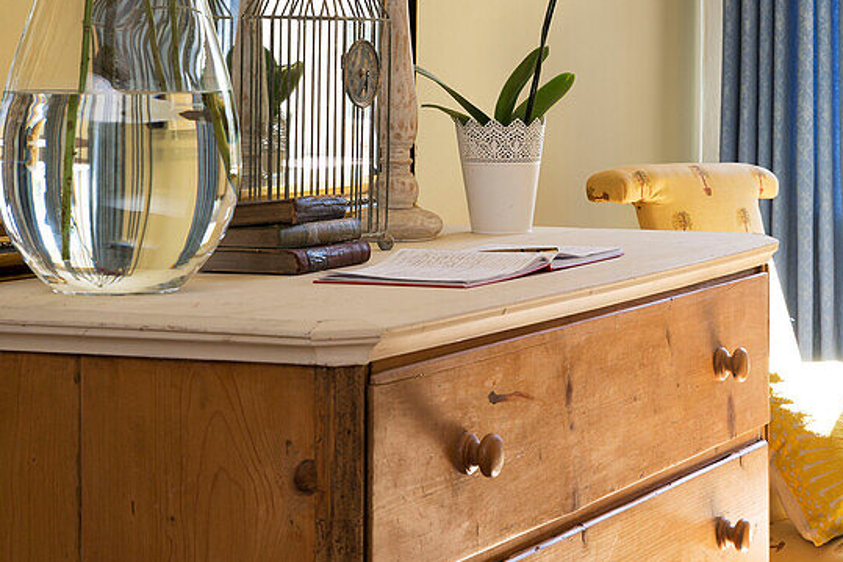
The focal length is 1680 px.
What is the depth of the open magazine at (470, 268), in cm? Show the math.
Edge pixels: (319, 282), (621, 250)
Actual span ~ 35.3 cm
Span in the image = sqrt((621 - 319)**2 + (282 - 250)**2) = 304 px
Distance = focal length * actual span / span in the image = 1680 * 35.3 / 304 = 195.1 cm
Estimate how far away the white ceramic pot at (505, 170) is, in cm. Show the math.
Edge pixels: (494, 121), (494, 235)
Actual span ~ 17.4 cm
Span in the image = 235 - 121 = 114 px
Distance = focal length * actual span / span in the image = 1680 * 17.4 / 114 = 256.4 cm
